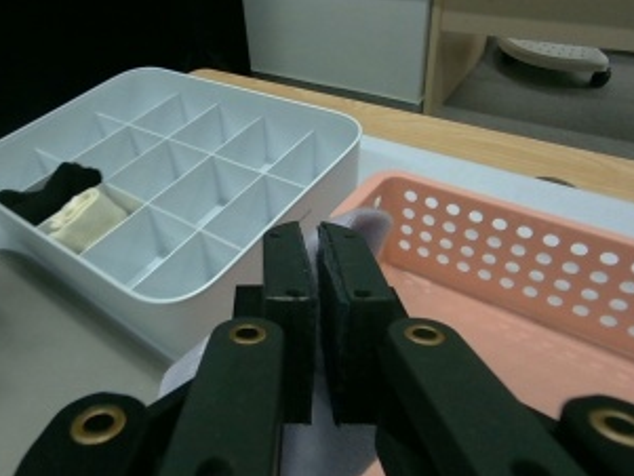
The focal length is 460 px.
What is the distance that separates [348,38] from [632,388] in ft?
4.87

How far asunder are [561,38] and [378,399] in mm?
1430

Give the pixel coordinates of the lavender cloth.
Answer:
[367,230]

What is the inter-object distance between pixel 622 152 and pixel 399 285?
135.1 cm

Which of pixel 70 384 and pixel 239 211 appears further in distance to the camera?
pixel 239 211

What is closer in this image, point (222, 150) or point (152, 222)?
point (152, 222)

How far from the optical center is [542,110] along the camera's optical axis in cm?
159.0

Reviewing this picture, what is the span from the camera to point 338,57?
162.5 cm

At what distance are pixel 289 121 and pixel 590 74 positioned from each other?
172.0cm

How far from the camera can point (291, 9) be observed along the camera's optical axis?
1.59m

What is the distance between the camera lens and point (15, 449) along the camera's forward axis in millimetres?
276

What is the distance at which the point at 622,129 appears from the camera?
1480mm

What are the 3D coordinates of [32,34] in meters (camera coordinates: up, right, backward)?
(0.507, -0.706, -1.057)

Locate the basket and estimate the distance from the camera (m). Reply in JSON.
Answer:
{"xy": [565, 285], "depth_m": 0.302}

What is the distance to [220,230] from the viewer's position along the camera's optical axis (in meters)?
0.35

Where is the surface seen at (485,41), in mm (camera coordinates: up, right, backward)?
(784, 665, -1878)

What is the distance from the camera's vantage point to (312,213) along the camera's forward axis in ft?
1.14

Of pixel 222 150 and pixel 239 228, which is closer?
pixel 239 228

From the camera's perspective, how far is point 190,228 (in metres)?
0.34
